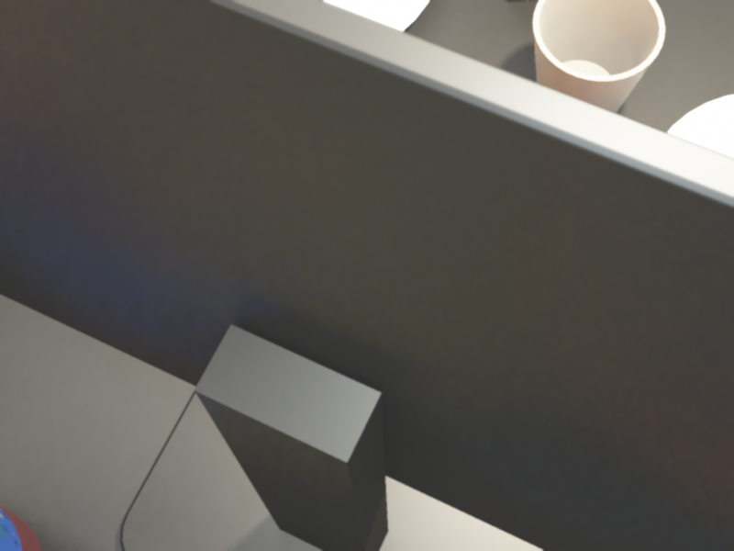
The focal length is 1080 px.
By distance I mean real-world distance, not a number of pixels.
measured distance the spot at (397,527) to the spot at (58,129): 38.2 cm
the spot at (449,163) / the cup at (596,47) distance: 54.2 cm
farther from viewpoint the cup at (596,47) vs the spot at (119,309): the cup at (596,47)
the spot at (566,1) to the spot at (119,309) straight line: 37.8 cm
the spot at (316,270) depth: 27.5 cm
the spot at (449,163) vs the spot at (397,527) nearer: the spot at (449,163)
